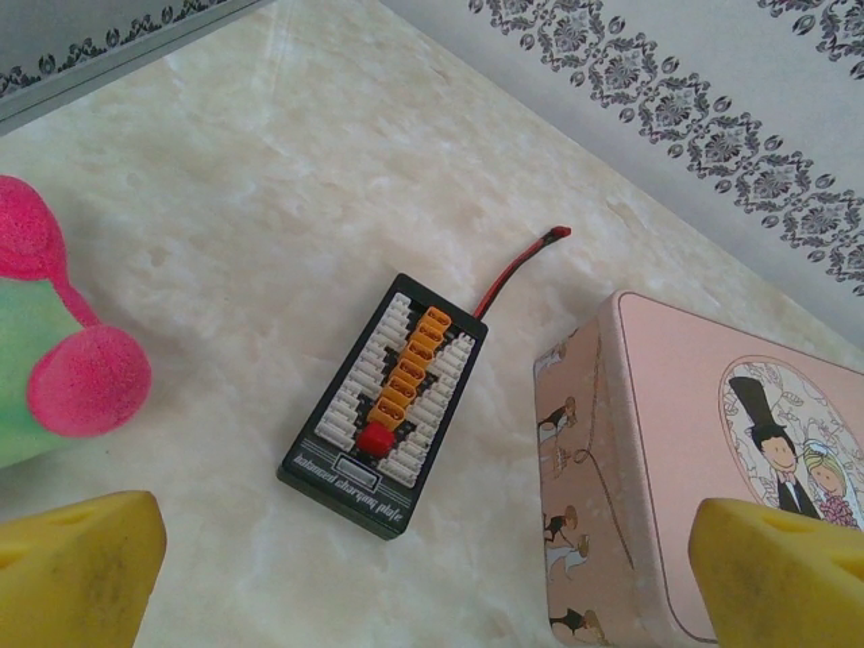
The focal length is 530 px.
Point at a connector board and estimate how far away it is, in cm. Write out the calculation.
Position in the image: (361, 455)
Opposite edges: (337, 374), (443, 435)
Size in pixels = sqrt((443 - 337)^2 + (435 - 374)^2) = 122 px
True size ≈ 6.6 cm
Distance from the camera = focal length * true size / size in pixels = 530 * 6.6 / 122 = 28.7 cm
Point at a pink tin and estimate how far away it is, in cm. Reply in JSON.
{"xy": [670, 411], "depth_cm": 26.7}
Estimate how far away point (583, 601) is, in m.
0.255
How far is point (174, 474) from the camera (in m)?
0.242
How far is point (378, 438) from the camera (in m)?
0.265
